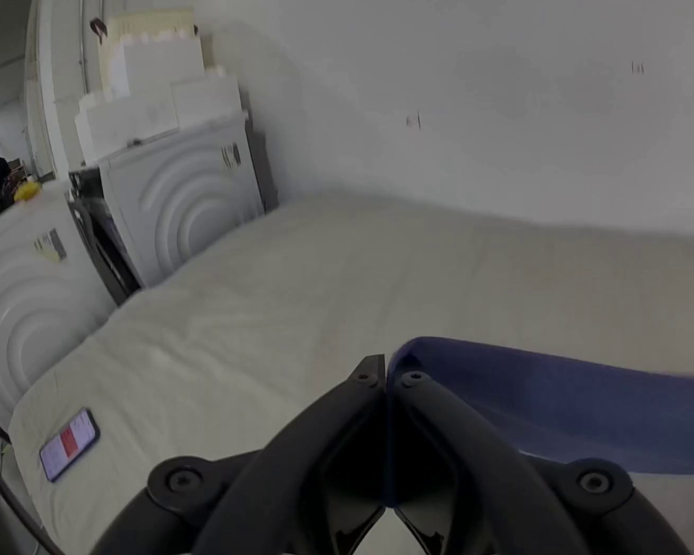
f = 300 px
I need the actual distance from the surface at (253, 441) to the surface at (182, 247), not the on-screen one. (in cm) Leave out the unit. 70.2
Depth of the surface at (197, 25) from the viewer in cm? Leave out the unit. 93.5
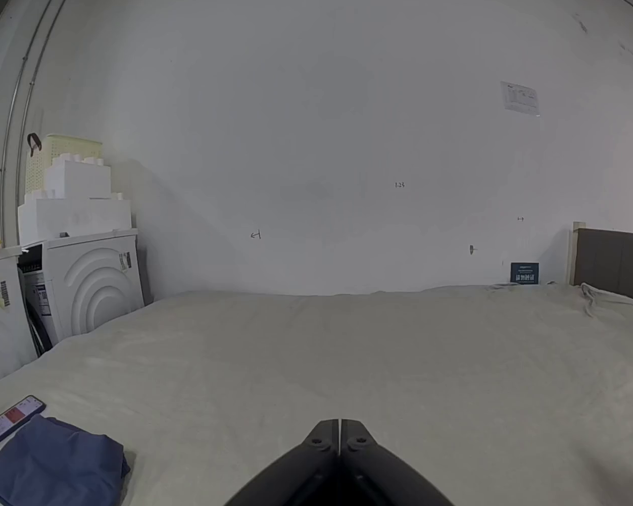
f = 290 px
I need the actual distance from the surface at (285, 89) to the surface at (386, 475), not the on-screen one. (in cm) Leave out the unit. 142.7
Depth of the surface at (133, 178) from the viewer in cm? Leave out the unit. 133.4
